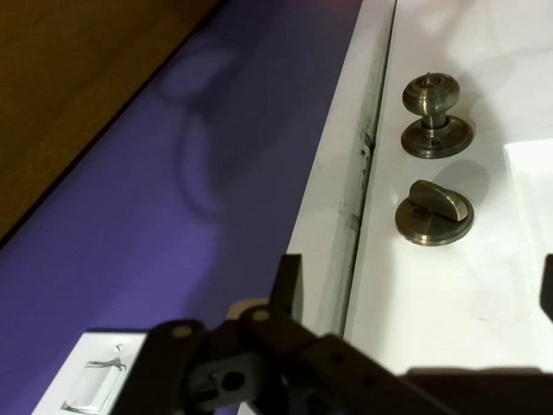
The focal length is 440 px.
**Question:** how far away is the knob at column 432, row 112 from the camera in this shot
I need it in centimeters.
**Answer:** approx. 39.9 centimeters

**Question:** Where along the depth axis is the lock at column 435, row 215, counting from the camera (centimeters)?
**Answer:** approx. 35.0 centimeters

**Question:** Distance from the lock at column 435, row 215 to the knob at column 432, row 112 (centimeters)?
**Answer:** approx. 10.5 centimeters

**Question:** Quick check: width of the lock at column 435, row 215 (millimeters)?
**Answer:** approx. 60 millimeters

